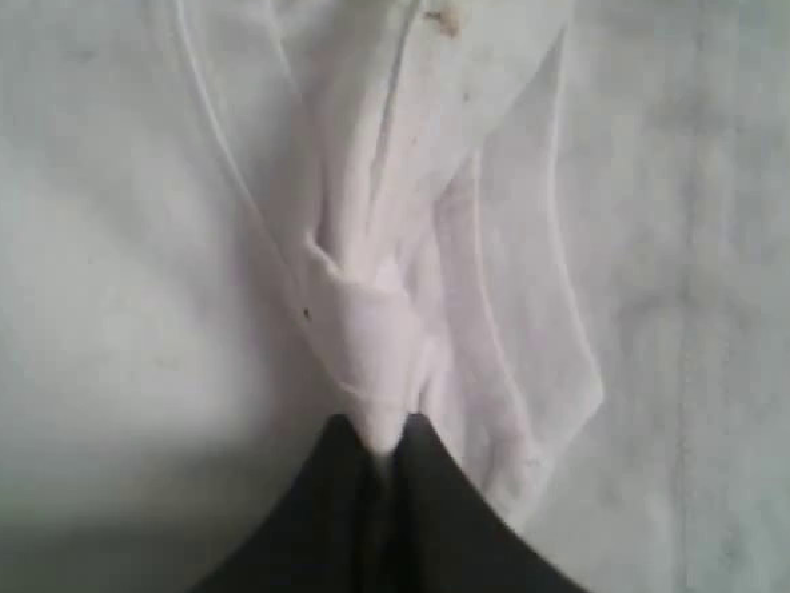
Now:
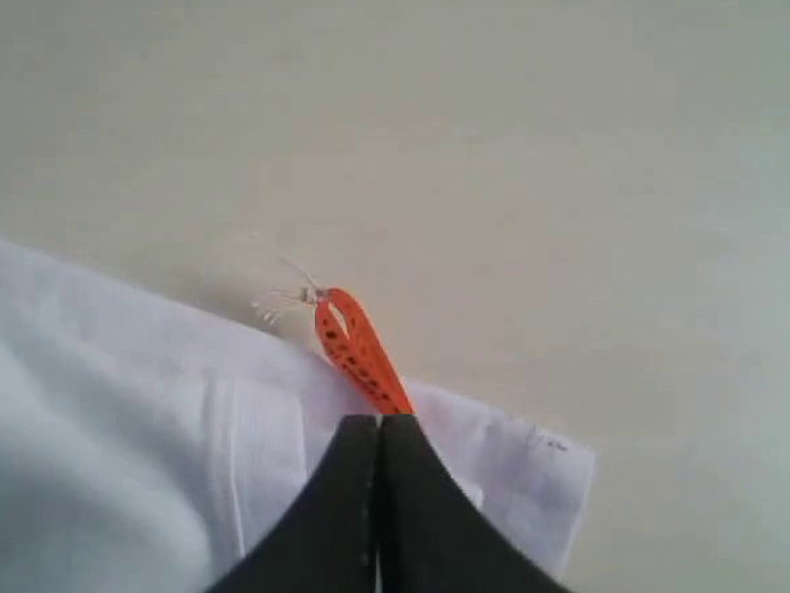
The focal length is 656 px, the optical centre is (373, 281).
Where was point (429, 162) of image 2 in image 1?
out of view
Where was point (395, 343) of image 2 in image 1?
out of view
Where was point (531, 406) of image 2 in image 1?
out of view
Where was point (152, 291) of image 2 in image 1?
out of view
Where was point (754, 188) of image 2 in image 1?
out of view
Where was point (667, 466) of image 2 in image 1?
out of view
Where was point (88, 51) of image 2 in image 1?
out of view
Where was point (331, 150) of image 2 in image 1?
out of view
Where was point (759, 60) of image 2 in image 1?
out of view
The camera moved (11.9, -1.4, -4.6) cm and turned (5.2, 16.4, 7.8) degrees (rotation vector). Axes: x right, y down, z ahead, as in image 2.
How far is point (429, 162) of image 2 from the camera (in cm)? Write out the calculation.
Same point in image 1: out of view, so can't triangulate
Estimated depth ≈ 22.2 cm
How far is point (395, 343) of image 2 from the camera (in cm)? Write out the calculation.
Same point in image 1: out of view, so can't triangulate
Estimated depth ≈ 20.8 cm
